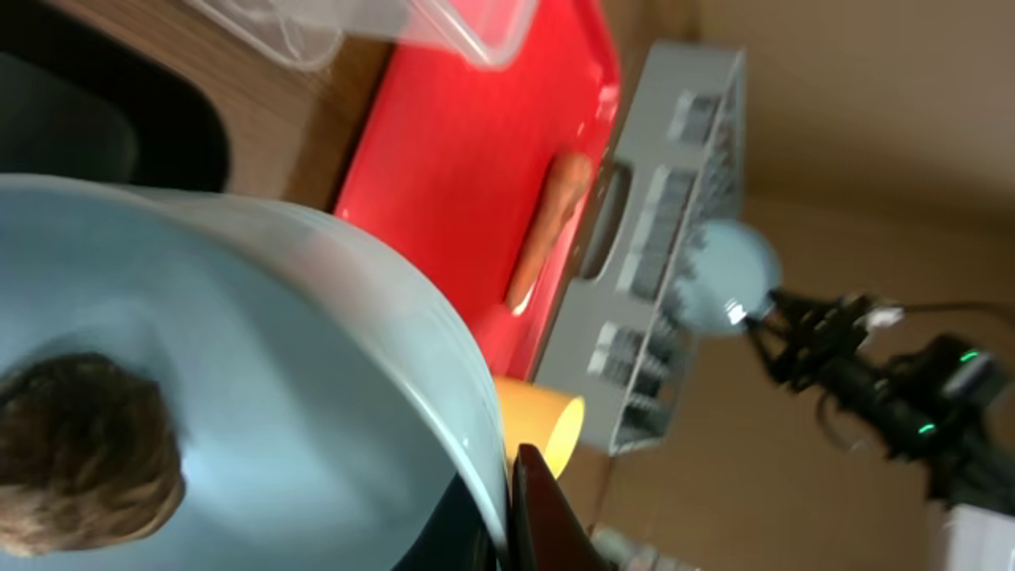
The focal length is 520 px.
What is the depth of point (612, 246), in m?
0.577
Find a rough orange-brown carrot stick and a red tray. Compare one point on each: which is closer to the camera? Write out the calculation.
Rough orange-brown carrot stick: pixel (568, 180), depth ≈ 43.5 cm
Red tray: pixel (470, 127), depth ≈ 34.4 cm
Comparison: 34.4 < 43.5
Closer to the camera: red tray
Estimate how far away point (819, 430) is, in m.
0.988
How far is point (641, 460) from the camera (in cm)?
108.9
